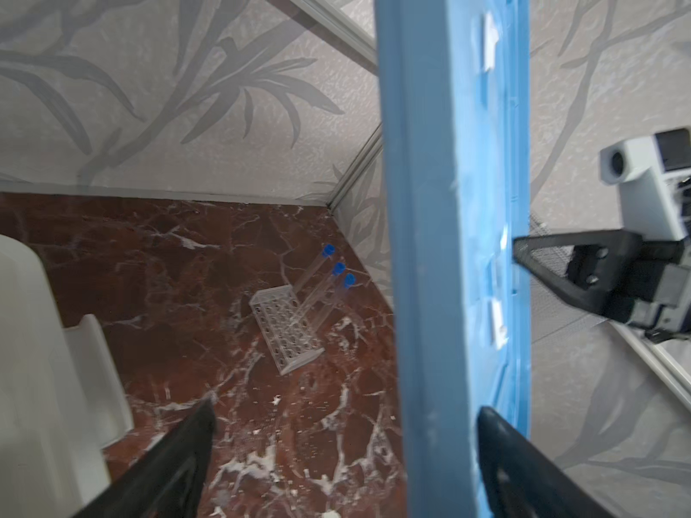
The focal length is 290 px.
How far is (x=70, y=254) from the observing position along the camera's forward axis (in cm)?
38.7

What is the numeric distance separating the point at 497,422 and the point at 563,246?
222mm

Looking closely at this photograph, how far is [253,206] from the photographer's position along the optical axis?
0.678 metres

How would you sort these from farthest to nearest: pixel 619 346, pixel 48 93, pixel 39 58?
1. pixel 619 346
2. pixel 48 93
3. pixel 39 58

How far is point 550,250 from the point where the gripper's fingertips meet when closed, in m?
0.252

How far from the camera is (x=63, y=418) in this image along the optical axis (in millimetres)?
175

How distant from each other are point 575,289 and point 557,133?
0.484 m

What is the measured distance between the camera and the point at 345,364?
57.0 cm

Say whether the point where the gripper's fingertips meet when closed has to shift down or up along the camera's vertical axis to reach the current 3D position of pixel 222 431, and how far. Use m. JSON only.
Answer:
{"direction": "down", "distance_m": 0.159}

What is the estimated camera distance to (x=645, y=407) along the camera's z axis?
1.766ft

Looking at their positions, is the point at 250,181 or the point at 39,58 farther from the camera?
the point at 250,181

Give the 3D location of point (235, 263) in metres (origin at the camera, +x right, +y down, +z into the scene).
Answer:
(-0.208, 0.008, 0.549)

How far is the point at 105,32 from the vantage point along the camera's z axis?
360 mm

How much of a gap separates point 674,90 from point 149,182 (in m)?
0.916

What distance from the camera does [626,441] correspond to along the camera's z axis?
560 millimetres

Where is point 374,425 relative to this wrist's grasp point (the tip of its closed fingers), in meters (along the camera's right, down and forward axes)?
(0.053, 0.230, 0.432)

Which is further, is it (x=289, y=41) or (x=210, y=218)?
(x=210, y=218)

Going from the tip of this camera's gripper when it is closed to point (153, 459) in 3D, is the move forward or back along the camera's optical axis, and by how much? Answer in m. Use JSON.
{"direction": "back", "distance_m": 0.023}

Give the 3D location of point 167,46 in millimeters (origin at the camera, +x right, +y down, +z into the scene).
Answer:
(-251, -281, 407)

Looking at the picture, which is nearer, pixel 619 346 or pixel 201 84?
pixel 201 84

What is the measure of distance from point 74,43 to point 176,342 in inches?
14.68

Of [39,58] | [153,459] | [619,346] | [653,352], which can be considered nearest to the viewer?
[153,459]

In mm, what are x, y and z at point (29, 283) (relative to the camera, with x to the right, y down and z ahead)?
(-228, 16, 207)

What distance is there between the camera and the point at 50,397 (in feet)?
0.603

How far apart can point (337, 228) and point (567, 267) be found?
63.0 centimetres

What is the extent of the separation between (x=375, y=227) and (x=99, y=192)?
63.4 centimetres

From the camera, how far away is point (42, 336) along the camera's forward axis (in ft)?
0.627
